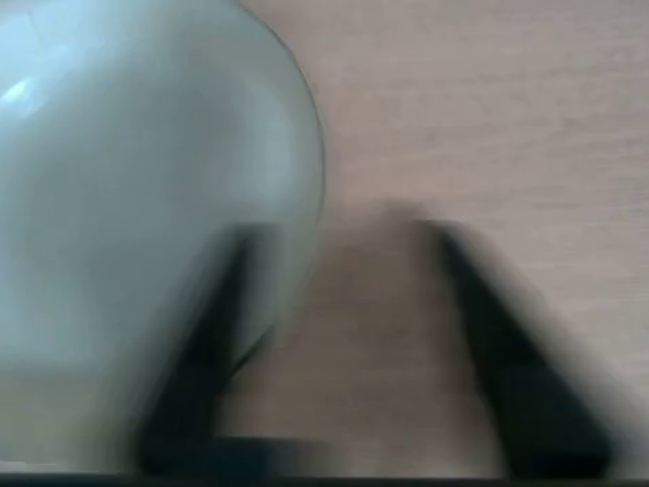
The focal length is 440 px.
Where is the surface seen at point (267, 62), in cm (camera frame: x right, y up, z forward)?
(-1.9, 6.0, 14.7)

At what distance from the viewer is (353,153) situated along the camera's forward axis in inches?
5.74

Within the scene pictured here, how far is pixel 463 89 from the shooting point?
0.15 meters

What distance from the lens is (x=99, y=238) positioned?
0.15m

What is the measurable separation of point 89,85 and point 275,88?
0.07m

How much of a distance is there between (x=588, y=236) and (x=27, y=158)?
0.607 ft

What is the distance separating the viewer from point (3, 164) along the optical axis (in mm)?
151

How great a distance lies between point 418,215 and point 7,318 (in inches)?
5.20

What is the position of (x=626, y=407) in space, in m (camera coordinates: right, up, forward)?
(0.082, -0.045, 0.123)

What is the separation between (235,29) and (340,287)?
9.2 centimetres

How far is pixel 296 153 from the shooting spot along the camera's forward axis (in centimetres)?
14.4

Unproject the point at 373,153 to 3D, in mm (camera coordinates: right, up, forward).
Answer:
(16, 29, 145)

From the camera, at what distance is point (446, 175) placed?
0.14 metres

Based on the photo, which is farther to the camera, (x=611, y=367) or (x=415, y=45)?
(x=415, y=45)

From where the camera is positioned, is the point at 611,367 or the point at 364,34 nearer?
the point at 611,367

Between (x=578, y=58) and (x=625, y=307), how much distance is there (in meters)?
0.09

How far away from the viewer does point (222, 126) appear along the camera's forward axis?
0.15 metres

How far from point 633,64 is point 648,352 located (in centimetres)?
9.7

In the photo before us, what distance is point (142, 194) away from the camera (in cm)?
15.0

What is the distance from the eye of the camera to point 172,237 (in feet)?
0.48
